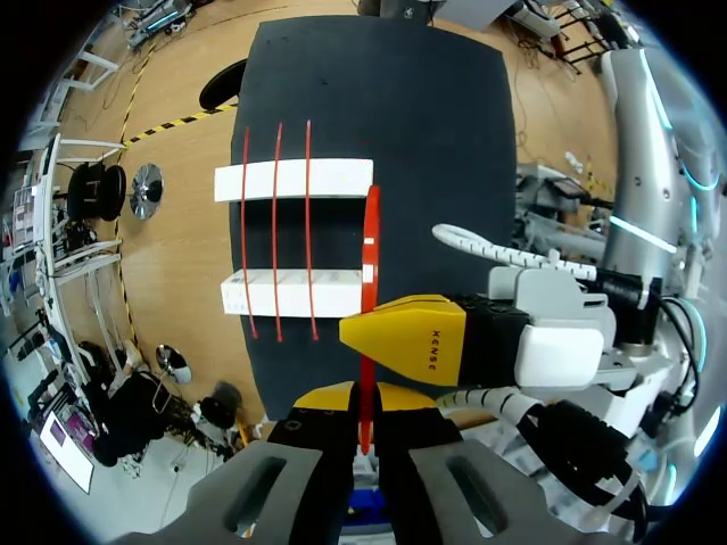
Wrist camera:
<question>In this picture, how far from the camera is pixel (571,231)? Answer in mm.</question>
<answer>Around 955 mm.</answer>
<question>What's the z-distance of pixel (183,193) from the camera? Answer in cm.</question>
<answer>110.5 cm.</answer>
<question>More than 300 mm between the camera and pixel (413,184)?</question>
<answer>yes</answer>
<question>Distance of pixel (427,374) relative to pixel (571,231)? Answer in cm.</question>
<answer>146.1 cm</answer>
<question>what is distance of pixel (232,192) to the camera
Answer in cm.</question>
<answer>About 35.8 cm from the camera.</answer>
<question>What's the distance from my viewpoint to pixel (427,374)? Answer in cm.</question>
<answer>The depth is 7.4 cm.</answer>
